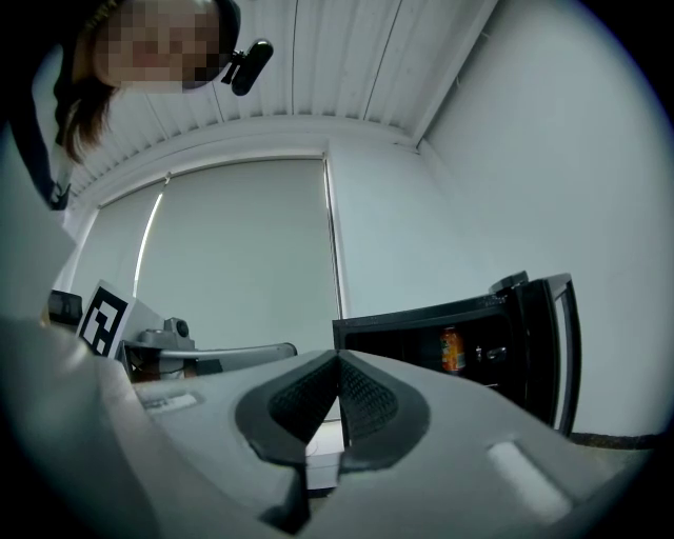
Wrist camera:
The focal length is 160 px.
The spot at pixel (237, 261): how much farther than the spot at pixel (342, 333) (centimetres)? approx. 59.2 cm
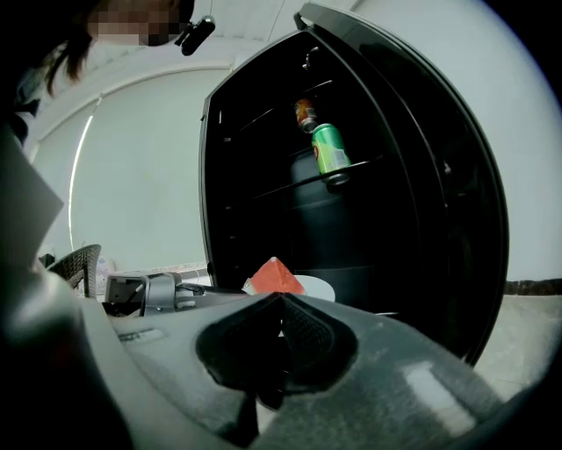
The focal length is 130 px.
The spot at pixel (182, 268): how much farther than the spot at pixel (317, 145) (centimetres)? approx. 43.3 cm
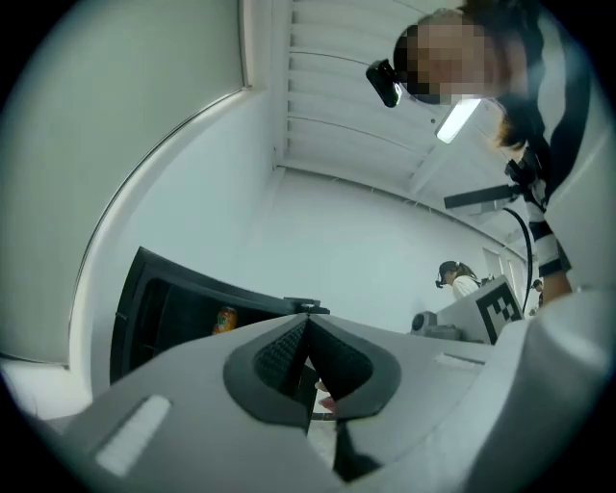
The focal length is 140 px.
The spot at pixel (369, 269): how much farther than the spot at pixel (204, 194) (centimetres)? approx. 76.9 cm
